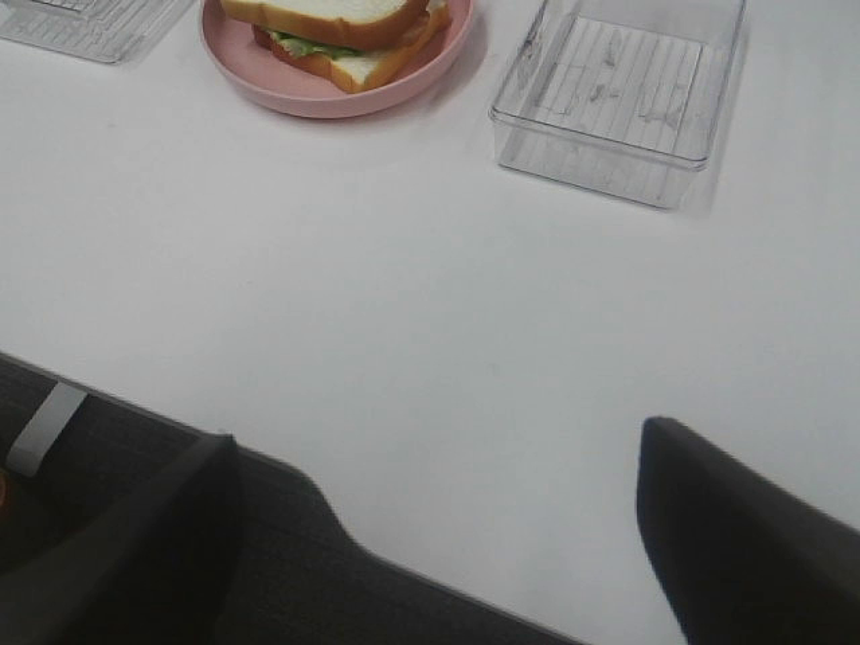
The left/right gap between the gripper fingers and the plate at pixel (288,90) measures 9.5 cm to the left.
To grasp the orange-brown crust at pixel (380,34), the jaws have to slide left.
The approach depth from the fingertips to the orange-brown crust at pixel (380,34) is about 40.4 cm.
